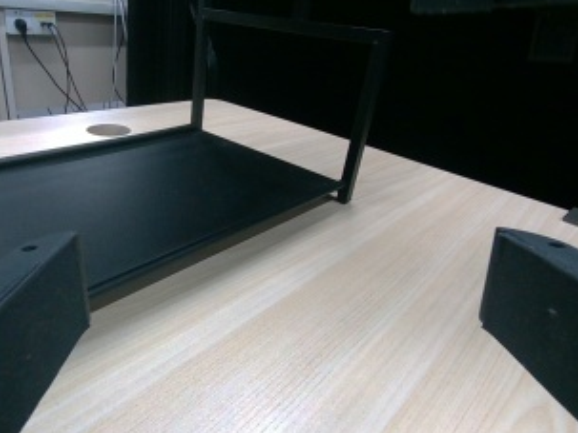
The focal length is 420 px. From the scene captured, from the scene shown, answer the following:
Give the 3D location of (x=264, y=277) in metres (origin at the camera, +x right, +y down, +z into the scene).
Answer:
(-0.014, 0.032, 0.220)

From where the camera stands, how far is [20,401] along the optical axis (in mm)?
60

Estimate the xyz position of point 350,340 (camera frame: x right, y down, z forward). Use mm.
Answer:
(26, 55, 187)

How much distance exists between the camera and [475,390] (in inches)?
6.87

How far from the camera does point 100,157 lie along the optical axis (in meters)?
0.318

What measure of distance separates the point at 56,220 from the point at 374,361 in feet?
0.615

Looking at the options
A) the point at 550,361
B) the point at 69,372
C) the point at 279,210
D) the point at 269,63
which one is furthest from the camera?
the point at 269,63

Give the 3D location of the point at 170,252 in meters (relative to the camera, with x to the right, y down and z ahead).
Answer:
(-0.060, 0.018, 0.205)

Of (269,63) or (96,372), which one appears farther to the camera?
(269,63)

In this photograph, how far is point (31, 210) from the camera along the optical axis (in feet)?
0.767

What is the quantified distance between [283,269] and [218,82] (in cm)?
102.6

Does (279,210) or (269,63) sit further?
(269,63)

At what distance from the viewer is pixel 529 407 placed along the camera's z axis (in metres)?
0.172

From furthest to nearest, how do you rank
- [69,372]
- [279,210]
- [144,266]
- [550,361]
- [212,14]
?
[212,14]
[279,210]
[144,266]
[69,372]
[550,361]

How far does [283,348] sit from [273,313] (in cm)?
2.2

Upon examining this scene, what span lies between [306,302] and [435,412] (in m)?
0.073

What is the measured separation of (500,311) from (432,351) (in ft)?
0.332

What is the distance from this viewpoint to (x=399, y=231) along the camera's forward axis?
295 mm

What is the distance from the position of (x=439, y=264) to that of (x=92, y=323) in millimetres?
200

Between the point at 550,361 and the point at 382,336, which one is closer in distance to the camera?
the point at 550,361

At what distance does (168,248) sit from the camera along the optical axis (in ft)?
0.720

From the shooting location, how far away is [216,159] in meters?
0.351

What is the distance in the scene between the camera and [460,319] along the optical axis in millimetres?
216
